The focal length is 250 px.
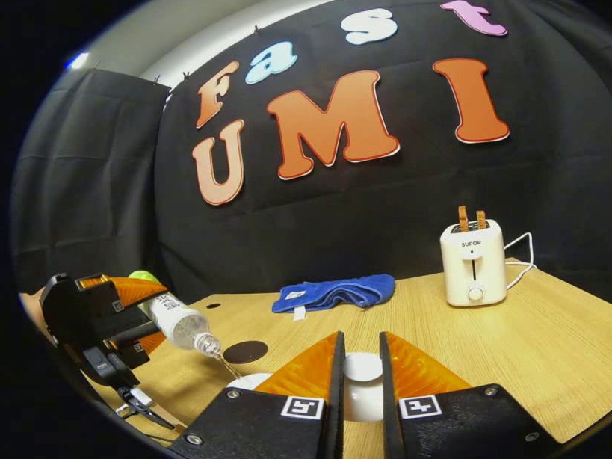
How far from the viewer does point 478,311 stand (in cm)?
29.9

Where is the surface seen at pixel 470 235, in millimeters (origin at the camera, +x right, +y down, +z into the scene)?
(257, 12, 310)

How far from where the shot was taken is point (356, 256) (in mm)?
633

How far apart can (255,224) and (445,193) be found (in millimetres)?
569

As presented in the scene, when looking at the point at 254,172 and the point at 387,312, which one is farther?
the point at 254,172

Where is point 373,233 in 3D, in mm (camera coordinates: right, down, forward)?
(174, 12, 599)

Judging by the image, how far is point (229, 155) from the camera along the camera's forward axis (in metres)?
0.781

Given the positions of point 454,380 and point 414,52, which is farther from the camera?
point 414,52

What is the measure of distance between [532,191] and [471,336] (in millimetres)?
428

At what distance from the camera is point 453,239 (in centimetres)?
33.5

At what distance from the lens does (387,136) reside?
20.76 inches

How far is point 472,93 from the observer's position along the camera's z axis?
0.380 m

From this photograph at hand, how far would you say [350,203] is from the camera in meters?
0.611

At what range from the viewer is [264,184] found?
2.380 feet

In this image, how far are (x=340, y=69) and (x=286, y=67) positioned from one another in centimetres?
21.9

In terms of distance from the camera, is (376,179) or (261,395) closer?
(261,395)

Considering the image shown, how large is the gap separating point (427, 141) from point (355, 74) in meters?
0.316

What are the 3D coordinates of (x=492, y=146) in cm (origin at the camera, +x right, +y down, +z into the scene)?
(42.0, -22.6, 39.3)

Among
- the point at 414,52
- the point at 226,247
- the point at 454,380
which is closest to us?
the point at 454,380

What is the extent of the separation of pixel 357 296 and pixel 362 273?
0.467 ft

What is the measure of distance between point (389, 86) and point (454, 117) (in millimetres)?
199

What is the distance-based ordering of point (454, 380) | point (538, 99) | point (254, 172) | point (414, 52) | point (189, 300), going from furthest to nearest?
point (189, 300)
point (254, 172)
point (414, 52)
point (538, 99)
point (454, 380)

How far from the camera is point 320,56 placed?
58.7 cm
